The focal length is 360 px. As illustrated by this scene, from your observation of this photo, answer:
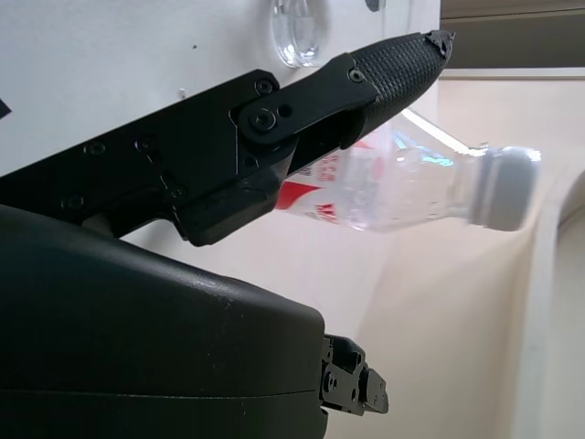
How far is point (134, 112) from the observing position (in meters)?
0.18

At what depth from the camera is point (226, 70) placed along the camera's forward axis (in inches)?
8.83

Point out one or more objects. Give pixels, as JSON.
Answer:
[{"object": "bottle", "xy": [402, 187]}]
